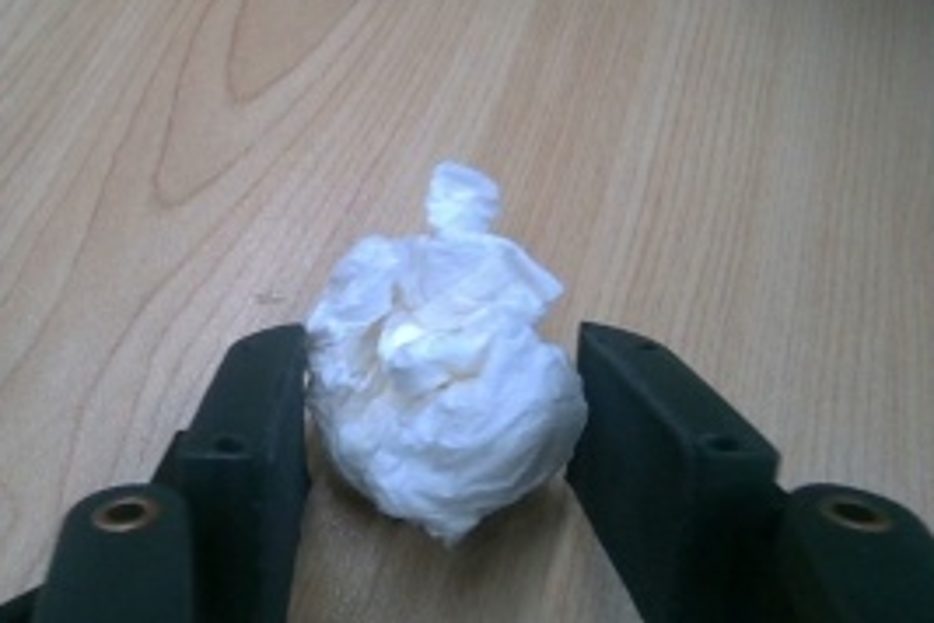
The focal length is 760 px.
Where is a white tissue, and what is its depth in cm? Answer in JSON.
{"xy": [446, 393], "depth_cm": 8.3}
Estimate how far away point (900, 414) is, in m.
0.124
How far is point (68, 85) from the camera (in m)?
0.145
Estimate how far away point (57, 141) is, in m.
0.139
